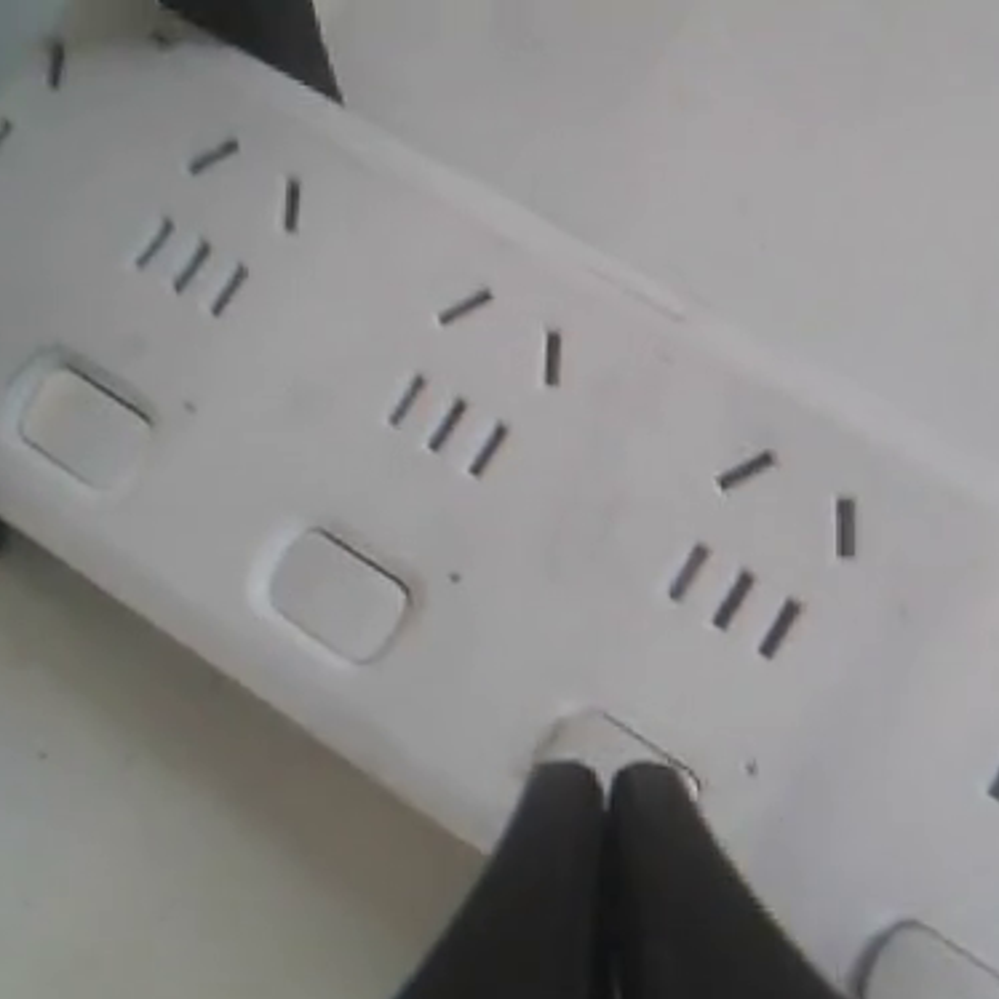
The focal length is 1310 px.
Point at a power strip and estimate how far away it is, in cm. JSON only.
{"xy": [490, 508], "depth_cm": 15.0}
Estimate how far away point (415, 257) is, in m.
0.161
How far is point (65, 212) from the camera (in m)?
0.168
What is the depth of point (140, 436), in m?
0.158
